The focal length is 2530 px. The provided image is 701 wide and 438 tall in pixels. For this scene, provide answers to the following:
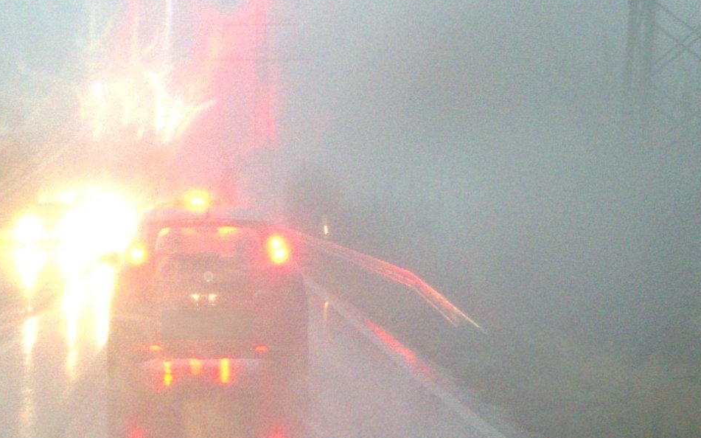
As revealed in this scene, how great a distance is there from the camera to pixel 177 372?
64.3 ft

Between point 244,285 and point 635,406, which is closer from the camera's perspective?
point 635,406

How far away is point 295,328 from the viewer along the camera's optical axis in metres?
19.6

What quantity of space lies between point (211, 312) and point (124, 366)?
801 mm

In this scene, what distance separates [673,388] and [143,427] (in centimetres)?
411

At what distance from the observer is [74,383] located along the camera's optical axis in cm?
1961

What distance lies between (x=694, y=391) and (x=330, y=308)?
2.89m

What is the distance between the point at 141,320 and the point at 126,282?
322 millimetres

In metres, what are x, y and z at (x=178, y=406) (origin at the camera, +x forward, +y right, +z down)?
(19.59, -1.34, 1.45)

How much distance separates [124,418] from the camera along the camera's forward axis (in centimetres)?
1950

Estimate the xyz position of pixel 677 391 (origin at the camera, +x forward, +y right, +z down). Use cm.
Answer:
(1979, 254, 133)

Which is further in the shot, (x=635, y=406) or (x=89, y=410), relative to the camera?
(x=89, y=410)

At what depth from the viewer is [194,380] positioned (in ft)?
64.2

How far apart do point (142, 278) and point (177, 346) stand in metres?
0.59

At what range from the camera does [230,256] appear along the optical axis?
1970 centimetres

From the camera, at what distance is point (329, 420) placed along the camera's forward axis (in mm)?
19554

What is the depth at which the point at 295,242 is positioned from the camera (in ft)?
64.9

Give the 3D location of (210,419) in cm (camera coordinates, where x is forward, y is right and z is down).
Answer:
(1958, -109, 154)

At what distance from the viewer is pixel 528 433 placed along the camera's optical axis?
16383mm

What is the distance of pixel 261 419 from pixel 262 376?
333 mm
